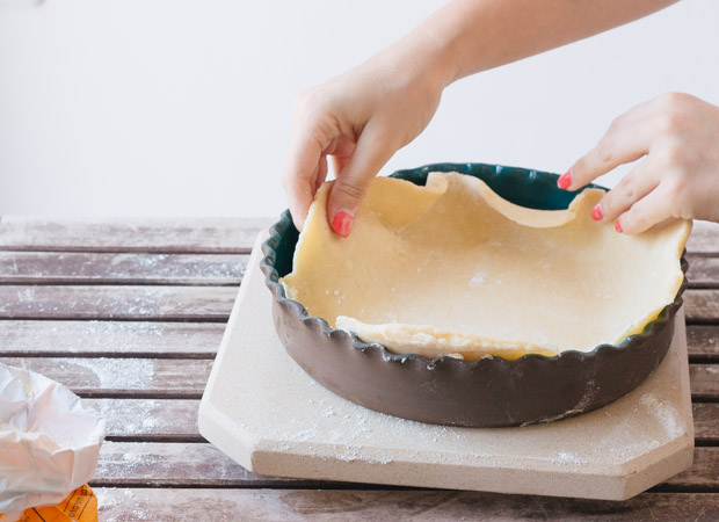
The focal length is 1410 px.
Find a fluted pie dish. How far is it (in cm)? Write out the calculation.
Location: (474, 296)
Opposite edges: (273, 292), (680, 303)
Apparent size = sqrt((680 - 273)^2 + (303 - 292)^2) = 407 px
Actual size ≈ 28.3 cm
Distance from the camera = focal length * actual size / apparent size = 1410 * 28.3 / 407 = 98.0 cm
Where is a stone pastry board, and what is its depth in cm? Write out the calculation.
Location: (422, 451)
Opposite edges: (203, 399), (690, 458)
Apparent size = sqrt((690 - 203)^2 + (458 - 399)^2) = 491 px
Actual size ≈ 30.4 cm
Distance from the camera = focal length * actual size / apparent size = 1410 * 30.4 / 491 = 87.3 cm
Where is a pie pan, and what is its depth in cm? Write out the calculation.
Location: (449, 372)
Opposite edges: (275, 324), (658, 362)
Apparent size = sqrt((658 - 275)^2 + (362 - 324)^2) = 385 px
Actual size ≈ 23.8 cm
Distance from the camera = focal length * actual size / apparent size = 1410 * 23.8 / 385 = 87.2 cm
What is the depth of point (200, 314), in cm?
104.0
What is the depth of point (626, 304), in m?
0.99
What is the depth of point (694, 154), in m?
0.94
